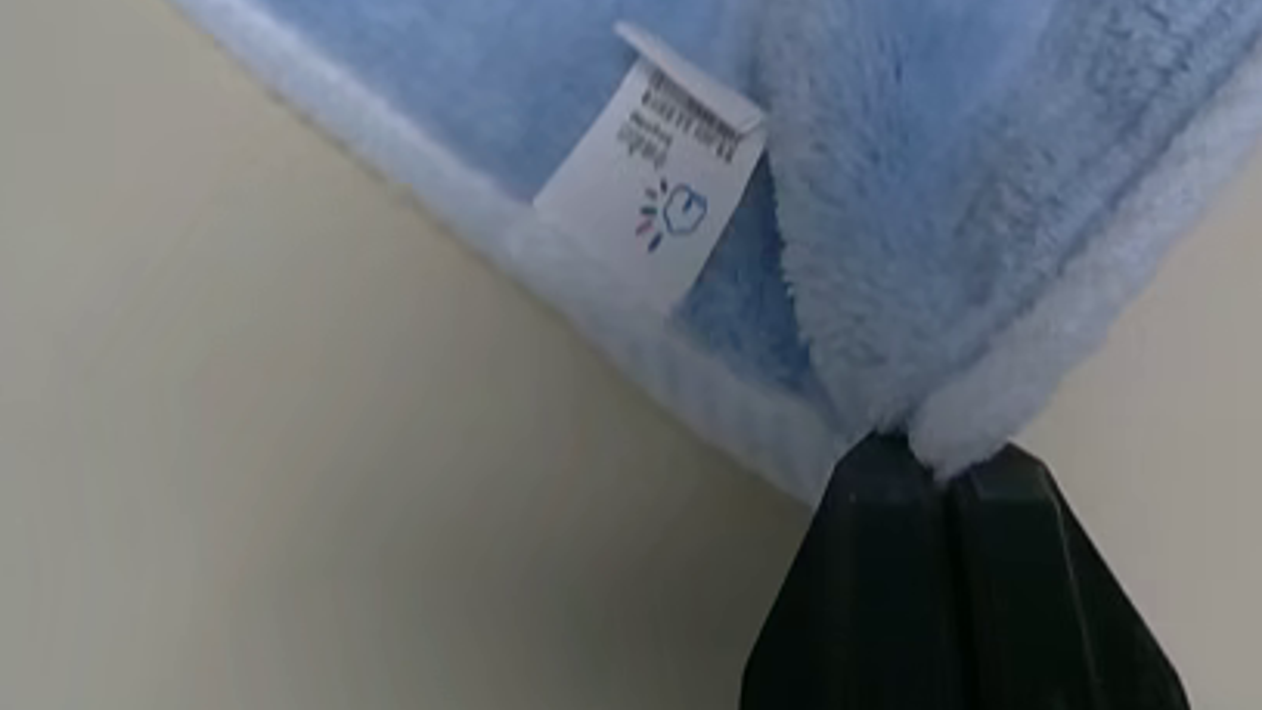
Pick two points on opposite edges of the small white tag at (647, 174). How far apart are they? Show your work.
True span ≈ 2.4 cm
Edges: (604, 263), (699, 71)
Span in pixels = √((699 − 604)² + (263 − 71)²) = 214 px
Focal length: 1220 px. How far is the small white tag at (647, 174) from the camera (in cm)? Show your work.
Distance = focal length × true span / span in pixels = 1220 × 2.4 / 214 = 13.7 cm
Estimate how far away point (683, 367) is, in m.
0.136
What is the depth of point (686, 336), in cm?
13.5
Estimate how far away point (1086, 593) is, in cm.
8.8
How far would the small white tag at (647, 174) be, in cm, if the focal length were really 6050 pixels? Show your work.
Distance = focal length × true span / span in pixels = 6050 × 2.4 / 214 = 67.9 cm
